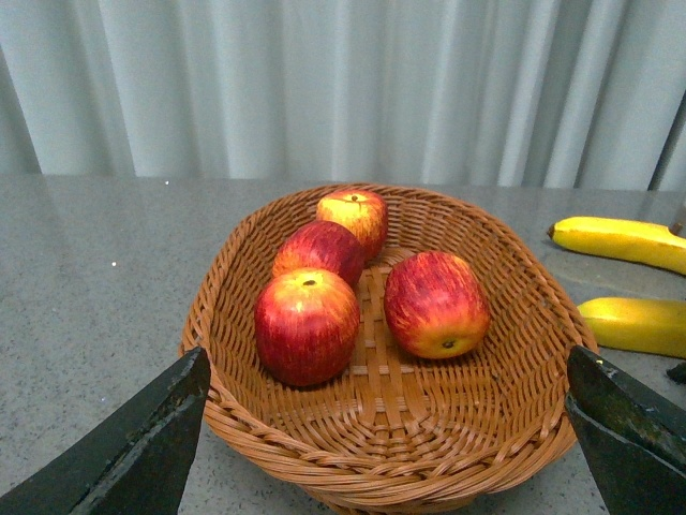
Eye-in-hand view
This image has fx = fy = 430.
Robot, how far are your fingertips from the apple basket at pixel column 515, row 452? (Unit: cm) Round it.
11cm
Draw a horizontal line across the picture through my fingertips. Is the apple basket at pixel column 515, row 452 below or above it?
Below
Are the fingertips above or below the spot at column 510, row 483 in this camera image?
Above
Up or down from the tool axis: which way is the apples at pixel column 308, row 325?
Down
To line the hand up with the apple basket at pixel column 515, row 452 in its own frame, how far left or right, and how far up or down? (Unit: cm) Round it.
Right: 6cm, then down: 8cm
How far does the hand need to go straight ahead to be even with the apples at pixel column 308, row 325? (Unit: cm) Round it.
12cm
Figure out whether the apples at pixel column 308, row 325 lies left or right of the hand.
Left
